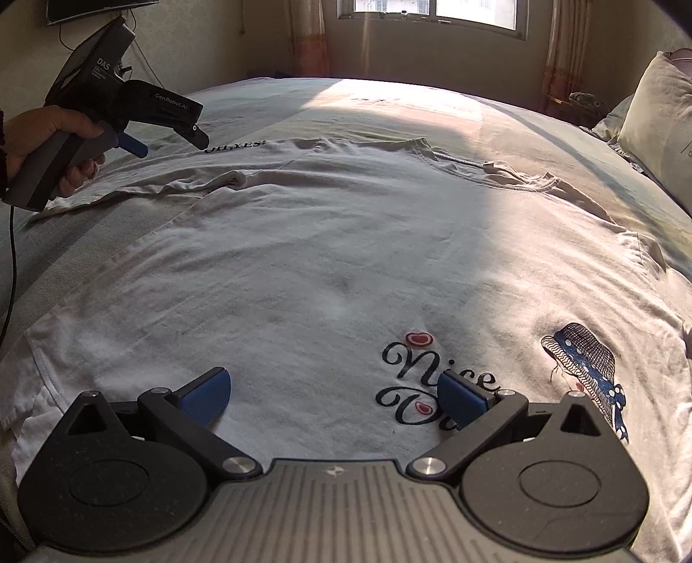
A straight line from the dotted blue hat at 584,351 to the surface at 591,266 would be eleven centimetres long.
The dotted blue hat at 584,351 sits fifteen centimetres from the camera.
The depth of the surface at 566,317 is seventeen centimetres.
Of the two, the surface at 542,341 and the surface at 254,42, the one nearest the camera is the surface at 542,341.
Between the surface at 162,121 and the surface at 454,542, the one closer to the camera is the surface at 454,542.
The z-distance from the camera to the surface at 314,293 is twenty centimetres.
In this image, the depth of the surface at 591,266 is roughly twenty-one centimetres.
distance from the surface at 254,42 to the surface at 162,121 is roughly two hundred fifty-six centimetres
